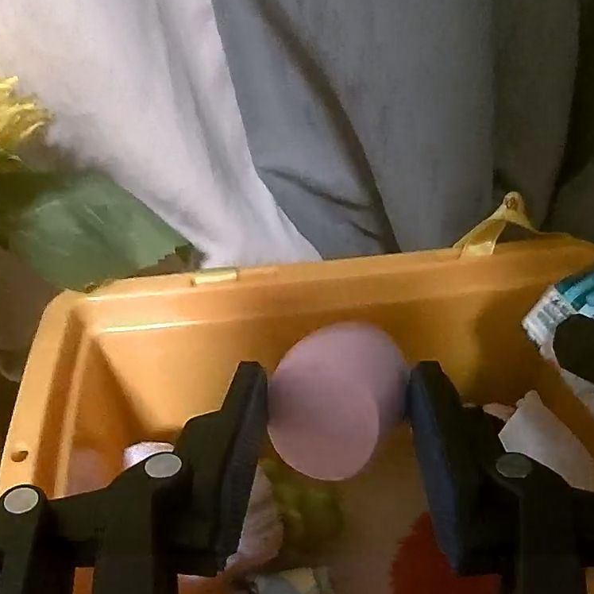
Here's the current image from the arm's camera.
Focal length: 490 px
[request] How wide is the lilac egg-shaped sponge where the fingers would close on it (m)? Number only.
[reply] 0.033
[request] What's the range from the camera to the yellow bin (m)? Number only.
[reply] 0.207
[request] How far back from the lens is the lilac egg-shaped sponge (m)? Number only.
[reply] 0.116
